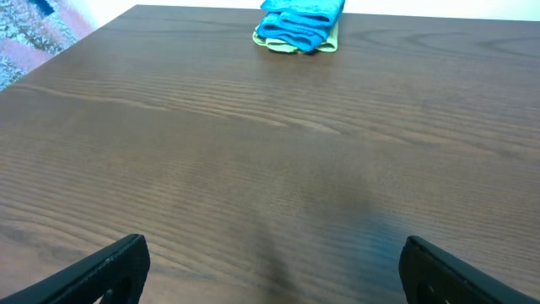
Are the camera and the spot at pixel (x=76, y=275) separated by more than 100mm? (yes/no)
No
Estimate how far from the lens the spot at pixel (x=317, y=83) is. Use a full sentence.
The camera's distance to the spot at pixel (x=317, y=83) comes out to 381mm.
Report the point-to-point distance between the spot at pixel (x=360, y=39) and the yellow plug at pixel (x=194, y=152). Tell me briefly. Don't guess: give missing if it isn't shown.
missing
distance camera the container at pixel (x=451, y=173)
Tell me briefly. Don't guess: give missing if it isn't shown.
missing
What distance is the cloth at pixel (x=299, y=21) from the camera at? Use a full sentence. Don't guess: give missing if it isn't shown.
Along the camera's viewing axis, the cloth at pixel (x=299, y=21) is 412mm out.
